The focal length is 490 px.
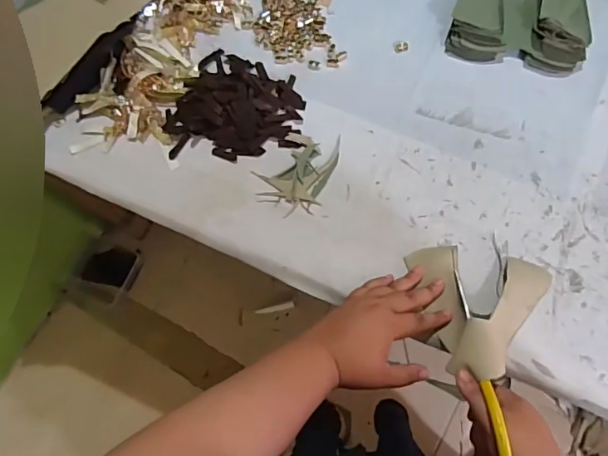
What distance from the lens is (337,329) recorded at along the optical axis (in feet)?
1.64

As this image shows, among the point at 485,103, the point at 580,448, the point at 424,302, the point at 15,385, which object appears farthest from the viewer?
the point at 15,385

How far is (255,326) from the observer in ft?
4.35

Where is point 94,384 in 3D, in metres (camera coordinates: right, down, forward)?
(-0.543, 0.406, 1.320)

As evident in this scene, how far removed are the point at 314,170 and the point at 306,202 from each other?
1.61 inches

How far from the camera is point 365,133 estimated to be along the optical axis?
613 mm

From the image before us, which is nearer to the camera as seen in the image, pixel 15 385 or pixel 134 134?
pixel 134 134

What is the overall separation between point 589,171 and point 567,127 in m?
0.06

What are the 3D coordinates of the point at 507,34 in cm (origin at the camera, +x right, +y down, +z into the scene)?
(26.9, -25.5, 61.7)

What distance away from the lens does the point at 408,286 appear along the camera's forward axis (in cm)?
54.5

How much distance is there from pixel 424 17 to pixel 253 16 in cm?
23.8

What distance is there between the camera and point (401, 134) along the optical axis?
608 millimetres

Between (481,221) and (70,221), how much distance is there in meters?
1.12

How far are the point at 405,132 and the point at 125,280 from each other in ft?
3.29

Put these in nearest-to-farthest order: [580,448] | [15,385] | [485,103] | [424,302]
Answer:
1. [424,302]
2. [485,103]
3. [580,448]
4. [15,385]

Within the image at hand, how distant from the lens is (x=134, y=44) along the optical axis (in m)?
0.65

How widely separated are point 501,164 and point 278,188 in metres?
0.28

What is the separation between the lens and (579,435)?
116.8 centimetres

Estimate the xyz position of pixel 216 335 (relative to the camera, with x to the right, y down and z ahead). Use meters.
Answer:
(-0.232, 0.285, 1.333)

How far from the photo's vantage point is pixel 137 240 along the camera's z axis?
1.37m

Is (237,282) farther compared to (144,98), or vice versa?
(237,282)

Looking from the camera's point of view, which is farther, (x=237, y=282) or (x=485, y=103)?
(x=237, y=282)

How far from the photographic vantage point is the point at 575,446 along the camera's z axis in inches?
46.07
